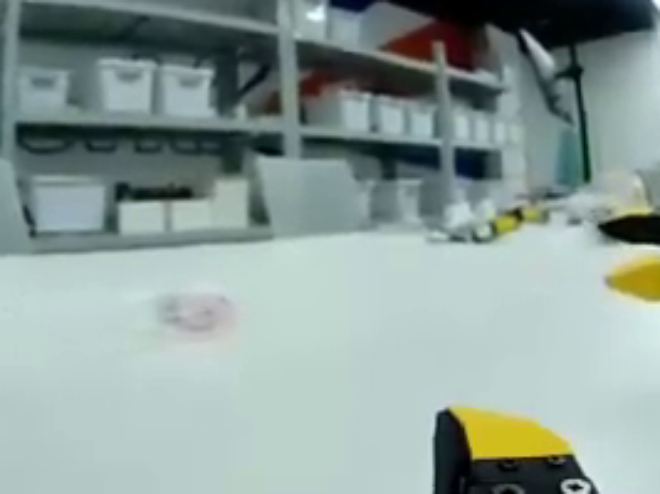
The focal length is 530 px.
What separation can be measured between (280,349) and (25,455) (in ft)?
0.788

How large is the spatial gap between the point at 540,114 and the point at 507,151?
2.212 feet

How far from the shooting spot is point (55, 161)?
8.584 feet

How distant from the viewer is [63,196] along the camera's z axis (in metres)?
2.324

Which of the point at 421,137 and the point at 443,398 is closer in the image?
the point at 443,398

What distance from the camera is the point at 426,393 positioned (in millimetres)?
321

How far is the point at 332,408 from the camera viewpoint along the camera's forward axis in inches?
11.93

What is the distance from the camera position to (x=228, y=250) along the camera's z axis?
1.242 m

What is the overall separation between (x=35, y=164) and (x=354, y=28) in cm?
233.0

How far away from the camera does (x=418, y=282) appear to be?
0.750 meters

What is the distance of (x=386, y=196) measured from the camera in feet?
12.082

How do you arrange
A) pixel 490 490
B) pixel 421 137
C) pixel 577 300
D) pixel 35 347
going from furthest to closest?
pixel 421 137 → pixel 577 300 → pixel 35 347 → pixel 490 490

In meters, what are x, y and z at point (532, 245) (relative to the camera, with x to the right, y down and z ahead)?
(0.456, 0.007, 1.113)

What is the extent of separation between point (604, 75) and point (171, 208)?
4892 mm

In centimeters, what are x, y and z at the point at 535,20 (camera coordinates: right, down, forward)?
(232.0, -226.4, 496.2)

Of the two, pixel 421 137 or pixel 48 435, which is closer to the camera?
pixel 48 435

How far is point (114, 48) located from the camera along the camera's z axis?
8.968 feet

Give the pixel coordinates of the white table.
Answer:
(137, 463)
